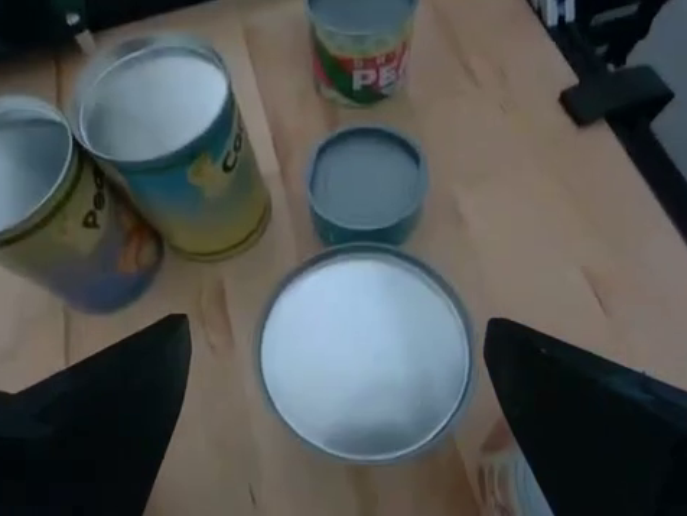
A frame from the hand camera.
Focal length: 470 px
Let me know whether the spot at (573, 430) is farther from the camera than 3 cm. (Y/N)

Y

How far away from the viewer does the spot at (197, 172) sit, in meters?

0.188 m

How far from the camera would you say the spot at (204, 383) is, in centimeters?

23.4 cm

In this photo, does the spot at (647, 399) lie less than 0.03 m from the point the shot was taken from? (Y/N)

N

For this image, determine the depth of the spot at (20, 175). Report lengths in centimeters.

17.1 cm

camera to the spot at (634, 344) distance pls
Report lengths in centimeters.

24.1 cm

